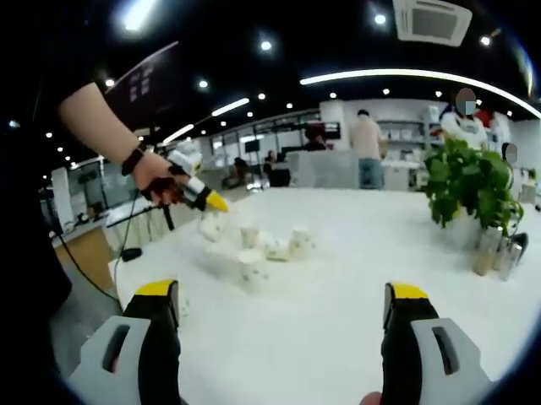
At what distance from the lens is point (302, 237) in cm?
41.8

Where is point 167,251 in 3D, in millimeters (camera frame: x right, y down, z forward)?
(-398, 165, 534)

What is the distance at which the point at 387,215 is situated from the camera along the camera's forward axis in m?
0.62

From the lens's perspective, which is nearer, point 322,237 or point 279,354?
point 279,354

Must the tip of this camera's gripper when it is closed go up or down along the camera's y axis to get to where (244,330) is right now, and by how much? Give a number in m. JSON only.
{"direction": "down", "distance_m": 0.155}

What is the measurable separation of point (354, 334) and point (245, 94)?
16.395 ft

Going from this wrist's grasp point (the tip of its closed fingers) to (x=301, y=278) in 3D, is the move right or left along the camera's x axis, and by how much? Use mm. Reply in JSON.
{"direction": "right", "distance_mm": 36}

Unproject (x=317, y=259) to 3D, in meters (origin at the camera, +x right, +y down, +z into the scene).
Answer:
(0.094, 0.136, 0.431)

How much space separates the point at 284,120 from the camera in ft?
17.37

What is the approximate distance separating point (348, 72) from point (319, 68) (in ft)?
2.57

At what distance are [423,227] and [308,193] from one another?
2.350 feet

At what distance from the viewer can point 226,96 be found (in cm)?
391.1

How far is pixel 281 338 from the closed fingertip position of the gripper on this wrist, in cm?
18.2

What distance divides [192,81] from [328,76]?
2.75 m

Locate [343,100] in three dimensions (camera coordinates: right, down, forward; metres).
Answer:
(1.847, -3.043, 4.332)

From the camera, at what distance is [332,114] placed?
180.74 inches

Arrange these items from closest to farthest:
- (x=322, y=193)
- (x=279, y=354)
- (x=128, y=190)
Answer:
(x=279, y=354)
(x=322, y=193)
(x=128, y=190)

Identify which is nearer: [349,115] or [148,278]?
[148,278]

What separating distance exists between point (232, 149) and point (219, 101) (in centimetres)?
170.9

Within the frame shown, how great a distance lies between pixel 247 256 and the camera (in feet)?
1.10

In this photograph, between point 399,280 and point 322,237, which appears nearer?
point 399,280

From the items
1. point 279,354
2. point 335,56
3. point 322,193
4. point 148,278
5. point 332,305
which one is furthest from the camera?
point 335,56

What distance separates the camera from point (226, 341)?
0.722 feet

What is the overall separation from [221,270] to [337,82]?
16.165ft

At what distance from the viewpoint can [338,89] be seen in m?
4.08

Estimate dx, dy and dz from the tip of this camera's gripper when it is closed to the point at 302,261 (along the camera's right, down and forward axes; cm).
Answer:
(4.5, 8.6, 30.4)

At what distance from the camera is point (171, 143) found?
517.2cm
